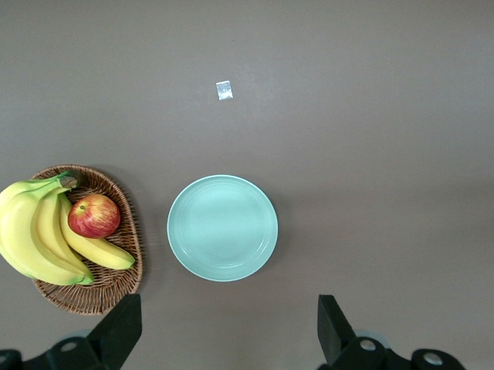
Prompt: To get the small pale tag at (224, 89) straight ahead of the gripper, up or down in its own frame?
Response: In the end effector's frame, pointing straight at the small pale tag at (224, 89) requires the gripper to move up.

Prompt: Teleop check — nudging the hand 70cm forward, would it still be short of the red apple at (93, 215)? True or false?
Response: false

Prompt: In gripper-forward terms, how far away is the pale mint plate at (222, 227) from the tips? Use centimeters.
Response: It's 38.6cm.

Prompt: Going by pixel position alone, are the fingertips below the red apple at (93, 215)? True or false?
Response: True.

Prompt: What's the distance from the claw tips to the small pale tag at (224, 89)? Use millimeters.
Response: The small pale tag at (224, 89) is 425mm away.

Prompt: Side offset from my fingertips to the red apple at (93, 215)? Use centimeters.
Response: Just about 23.9cm to the left.

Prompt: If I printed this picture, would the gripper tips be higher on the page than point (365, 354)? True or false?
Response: True.

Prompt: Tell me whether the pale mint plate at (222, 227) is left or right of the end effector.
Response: Confirmed: left.

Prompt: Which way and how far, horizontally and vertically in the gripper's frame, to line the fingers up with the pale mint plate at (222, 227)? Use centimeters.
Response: The gripper should go 4.0cm to the left and 4.5cm down.

